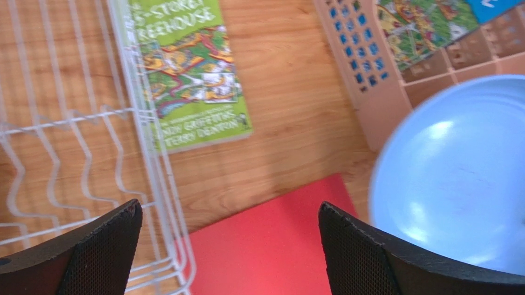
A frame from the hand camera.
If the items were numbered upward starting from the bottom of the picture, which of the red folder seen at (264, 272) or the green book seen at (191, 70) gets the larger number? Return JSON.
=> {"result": "the green book"}
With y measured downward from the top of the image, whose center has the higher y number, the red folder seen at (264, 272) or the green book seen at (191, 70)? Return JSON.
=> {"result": "the red folder"}
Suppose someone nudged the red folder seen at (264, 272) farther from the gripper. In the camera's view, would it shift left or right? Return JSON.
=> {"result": "right"}
